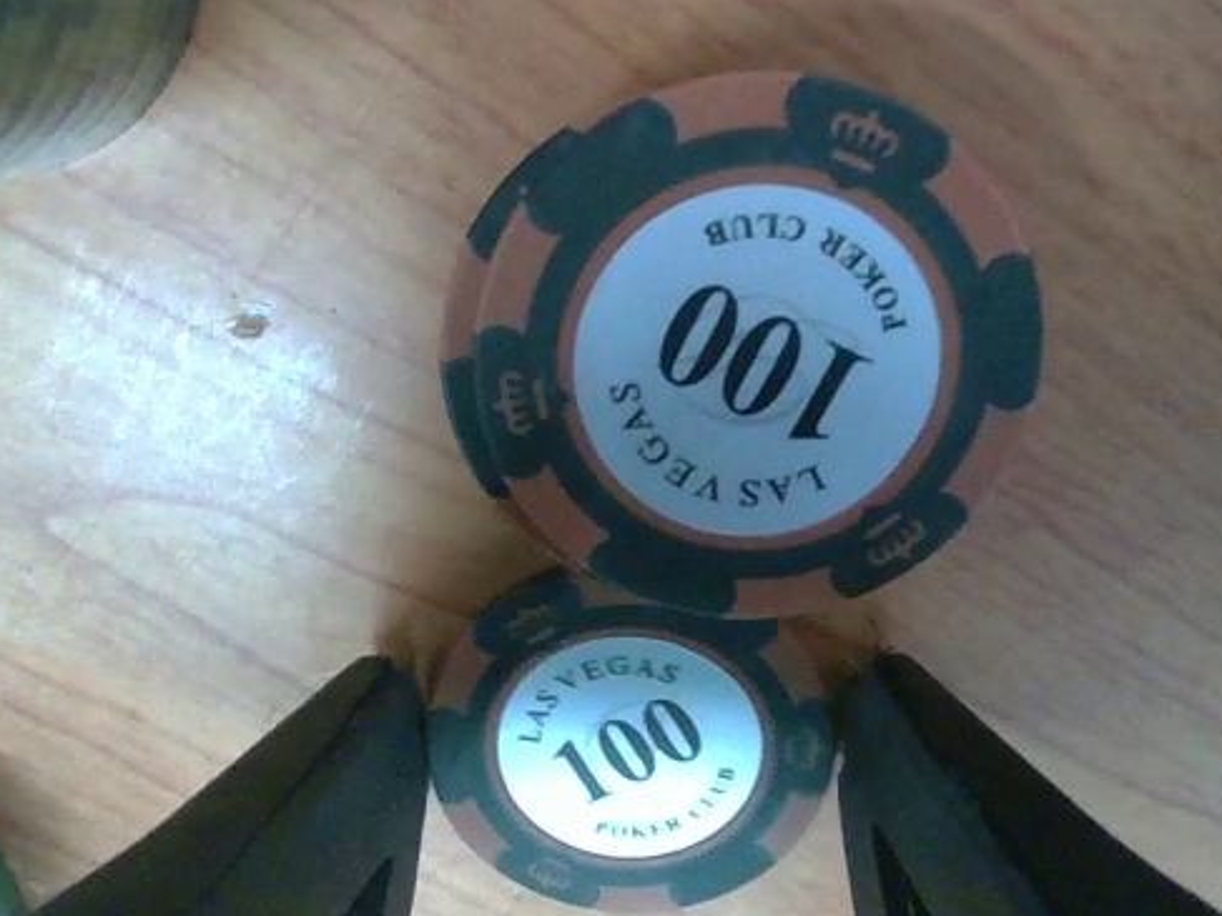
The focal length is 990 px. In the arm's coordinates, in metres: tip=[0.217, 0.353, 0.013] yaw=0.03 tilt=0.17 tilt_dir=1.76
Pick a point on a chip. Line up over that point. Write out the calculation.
Chip: pixel (631, 754)
Where the gripper would land: (629, 705)
Error right in the image ≈ 0.000 m
Error up in the image ≈ 0.001 m
Image right, in the arm's axes = (cos(yaw), sin(yaw)) = (cos(0.03), sin(0.03)) = (1.000, 0.030)
Image up, in the arm's axes = (-sin(yaw), cos(yaw)) = (-0.030, 1.000)
Move = error right × image right + error up × image up = 0.000 × (1.000, 0.030) + 0.001 × (-0.030, 1.000) = (0.000, 0.001) m
New position = tip + move = (0.217, 0.353) + (0.000, 0.001) = (0.217, 0.354) m
Distance to move = √(0.000² + 0.001²) = 0.001 m
Already lined up (within 0.02 m)? 0.001 < 0.02, so yes
